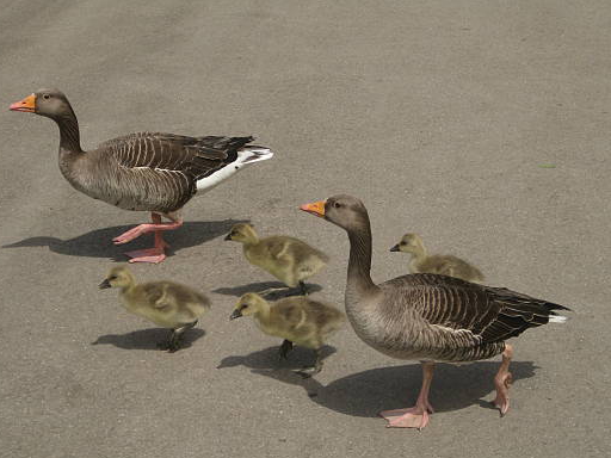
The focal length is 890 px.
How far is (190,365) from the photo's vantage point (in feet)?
22.5

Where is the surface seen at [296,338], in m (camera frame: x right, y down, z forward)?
(-0.07, 0.80, 6.57)

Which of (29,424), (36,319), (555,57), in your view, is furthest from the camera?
(555,57)

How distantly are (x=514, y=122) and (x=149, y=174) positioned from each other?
4547 mm

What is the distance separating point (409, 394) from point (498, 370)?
2.32ft

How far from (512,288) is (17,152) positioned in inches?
240

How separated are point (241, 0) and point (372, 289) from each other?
31.4 ft

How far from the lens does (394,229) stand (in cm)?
857

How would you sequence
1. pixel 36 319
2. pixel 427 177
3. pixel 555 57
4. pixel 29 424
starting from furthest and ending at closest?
1. pixel 555 57
2. pixel 427 177
3. pixel 36 319
4. pixel 29 424

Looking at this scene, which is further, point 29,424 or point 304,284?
point 304,284

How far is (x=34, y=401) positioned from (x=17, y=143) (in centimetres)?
507

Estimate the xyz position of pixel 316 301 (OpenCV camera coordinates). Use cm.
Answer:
(9, 55, 681)

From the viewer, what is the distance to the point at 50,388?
6.61 m

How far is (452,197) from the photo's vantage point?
29.7ft

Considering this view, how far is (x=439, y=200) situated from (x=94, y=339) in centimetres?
374

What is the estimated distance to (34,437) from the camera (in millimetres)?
6117

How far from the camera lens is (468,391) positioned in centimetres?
652

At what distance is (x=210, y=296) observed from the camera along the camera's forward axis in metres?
7.74

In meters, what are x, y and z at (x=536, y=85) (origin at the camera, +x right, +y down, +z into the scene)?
(2.93, -1.82, 11.34)

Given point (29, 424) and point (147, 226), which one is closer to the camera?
point (29, 424)

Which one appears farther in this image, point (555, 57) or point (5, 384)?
point (555, 57)

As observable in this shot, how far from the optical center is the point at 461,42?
12649mm

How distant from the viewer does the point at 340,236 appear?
8.57 metres
